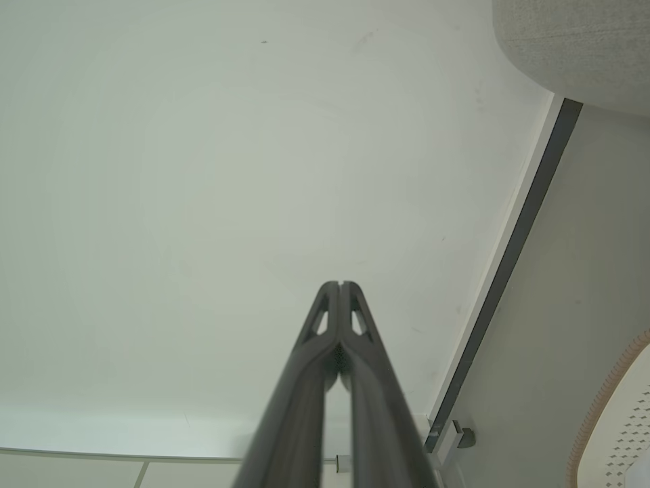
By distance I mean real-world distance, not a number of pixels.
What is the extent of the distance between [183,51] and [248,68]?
106 mm

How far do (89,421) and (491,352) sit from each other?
1.202m

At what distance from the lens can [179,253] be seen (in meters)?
0.743

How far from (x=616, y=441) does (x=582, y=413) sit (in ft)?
0.638

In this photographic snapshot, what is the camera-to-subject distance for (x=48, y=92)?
59.2 centimetres

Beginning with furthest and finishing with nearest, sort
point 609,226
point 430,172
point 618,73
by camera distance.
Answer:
point 430,172, point 609,226, point 618,73

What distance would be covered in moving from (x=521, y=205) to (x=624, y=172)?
0.640 feet

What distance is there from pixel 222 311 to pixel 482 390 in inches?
28.65

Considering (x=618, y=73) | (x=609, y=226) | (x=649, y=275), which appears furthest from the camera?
(x=609, y=226)

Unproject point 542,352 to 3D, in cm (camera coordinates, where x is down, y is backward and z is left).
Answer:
(23.0, -65.7, -46.0)

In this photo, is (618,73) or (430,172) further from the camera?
(430,172)

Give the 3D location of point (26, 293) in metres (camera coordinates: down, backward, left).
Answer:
(0.113, -0.771, 0.687)

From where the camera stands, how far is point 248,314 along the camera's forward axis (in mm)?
829

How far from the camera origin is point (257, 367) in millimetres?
915

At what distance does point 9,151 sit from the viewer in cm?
63.1

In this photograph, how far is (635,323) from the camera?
463 mm

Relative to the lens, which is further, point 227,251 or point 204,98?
point 227,251

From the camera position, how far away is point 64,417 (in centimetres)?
97.9

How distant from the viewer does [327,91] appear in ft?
1.979

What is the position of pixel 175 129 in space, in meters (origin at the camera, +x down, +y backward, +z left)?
(-0.205, -0.628, 0.270)

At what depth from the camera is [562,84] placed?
0.306 meters

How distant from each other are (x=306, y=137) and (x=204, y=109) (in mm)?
183

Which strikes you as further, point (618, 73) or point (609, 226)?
point (609, 226)
